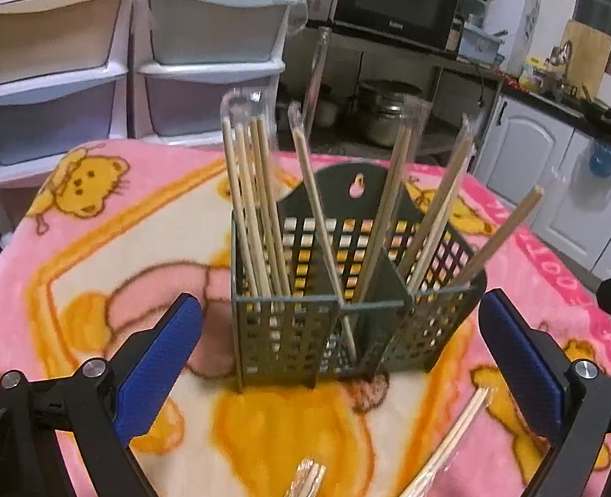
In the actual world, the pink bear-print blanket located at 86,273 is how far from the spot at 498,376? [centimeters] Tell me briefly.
I get 42.9 centimetres.

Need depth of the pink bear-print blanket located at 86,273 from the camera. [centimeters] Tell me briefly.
Around 30.8 centimetres.

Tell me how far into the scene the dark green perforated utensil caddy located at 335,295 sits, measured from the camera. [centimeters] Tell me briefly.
The camera is 20.3 centimetres from the dark green perforated utensil caddy located at 335,295.

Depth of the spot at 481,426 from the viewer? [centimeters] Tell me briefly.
24.0 centimetres.

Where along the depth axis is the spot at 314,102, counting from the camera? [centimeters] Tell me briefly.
It's 76.2 centimetres away.

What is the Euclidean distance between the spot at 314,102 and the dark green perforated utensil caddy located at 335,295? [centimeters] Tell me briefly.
Straight line: 67.2 centimetres.

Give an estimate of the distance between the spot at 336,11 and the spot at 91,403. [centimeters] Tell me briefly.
Roughly 84.4 centimetres in a straight line.

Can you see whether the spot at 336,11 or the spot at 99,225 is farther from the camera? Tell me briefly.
The spot at 336,11 is deeper.

